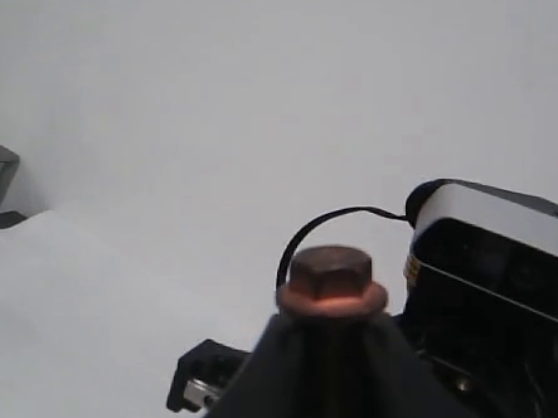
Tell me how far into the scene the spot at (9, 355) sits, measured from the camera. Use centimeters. Somewhere near 51.9 centimeters.
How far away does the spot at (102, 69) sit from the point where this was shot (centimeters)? Approximately 78.6 centimeters.
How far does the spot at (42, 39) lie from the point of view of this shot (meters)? The depth is 0.797 meters.
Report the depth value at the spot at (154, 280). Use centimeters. Estimated at 79.0 centimeters.
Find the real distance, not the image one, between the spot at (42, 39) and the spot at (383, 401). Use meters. Around 0.811 meters.
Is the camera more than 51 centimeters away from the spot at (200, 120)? Yes
